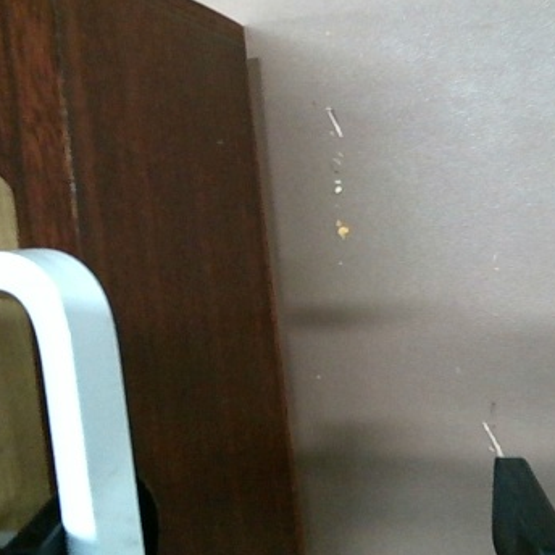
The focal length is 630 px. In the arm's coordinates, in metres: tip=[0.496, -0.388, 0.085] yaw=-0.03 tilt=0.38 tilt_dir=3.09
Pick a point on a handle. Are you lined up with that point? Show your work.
Handle: at (63, 300)
Spot straight below the gripper: (414, 369)
Error right in the image ≈ -0.023 m
Error up in the image ≈ 0.054 m
Image right, in the arm's axes = (cos(yaw), sin(yaw)) = (cos(-0.03), sin(-0.03)) = (1.000, -0.030)
Image up, in the arm's axes = (-sin(yaw), cos(yaw)) = (0.030, 1.000)
Move = error right × image right + error up × image up = -0.023 × (1.000, -0.030) + 0.054 × (0.030, 1.000) = (-0.021, 0.055) m
Goal = tip + move = (0.496, -0.388) + (-0.021, 0.055) = (0.475, -0.333) m
Length of the move = √((-0.021)² + 0.055²) = 0.059 m
Lined up (within 0.02 m)? 0.059 ≥ 0.02, so no
